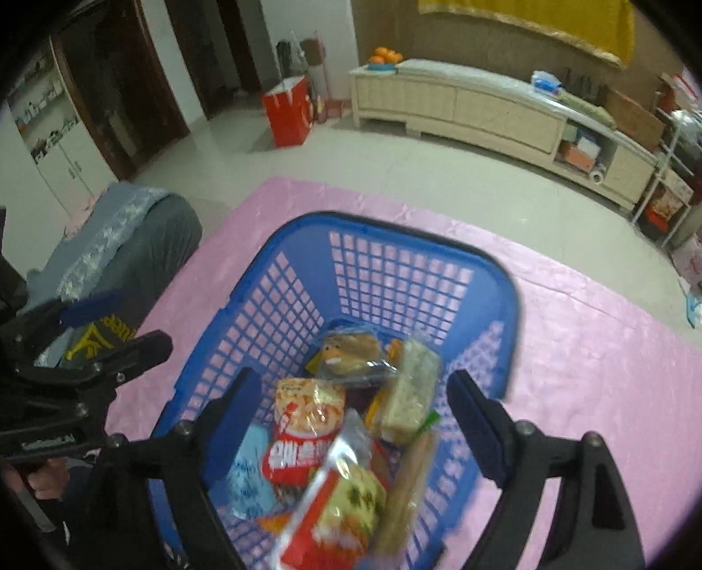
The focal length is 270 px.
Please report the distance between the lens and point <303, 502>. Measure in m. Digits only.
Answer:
0.121
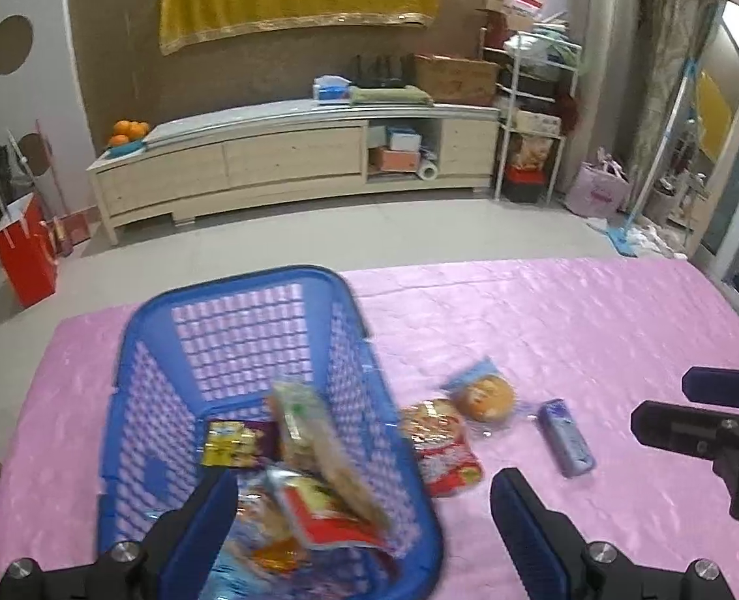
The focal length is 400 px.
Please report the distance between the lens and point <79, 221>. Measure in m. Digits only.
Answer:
1.580
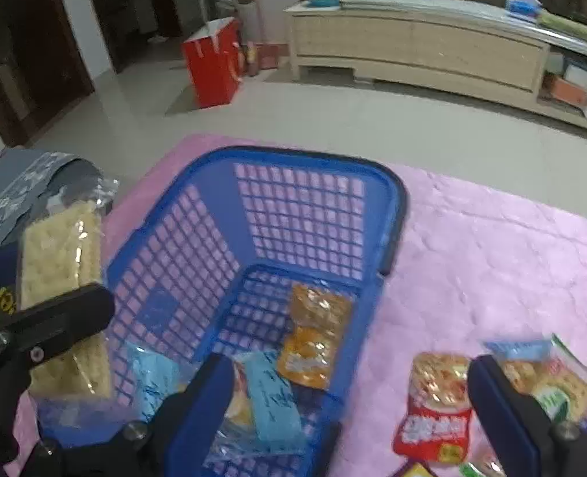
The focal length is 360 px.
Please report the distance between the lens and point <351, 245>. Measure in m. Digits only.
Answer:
0.293
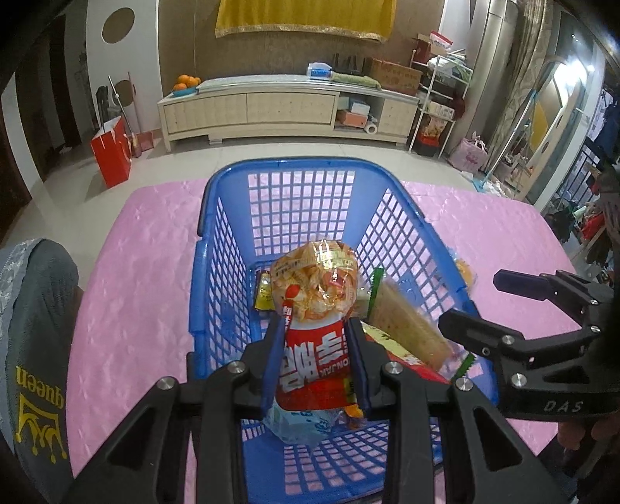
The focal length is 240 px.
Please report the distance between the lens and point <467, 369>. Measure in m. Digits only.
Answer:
0.122
